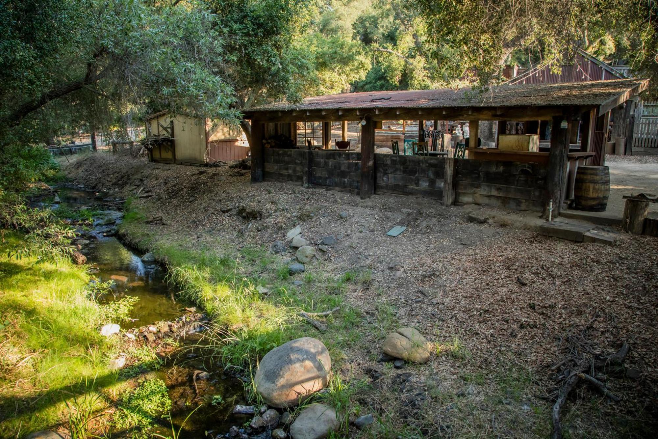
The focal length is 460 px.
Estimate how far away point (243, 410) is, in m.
5.38
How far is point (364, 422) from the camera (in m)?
4.90
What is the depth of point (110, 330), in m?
6.91
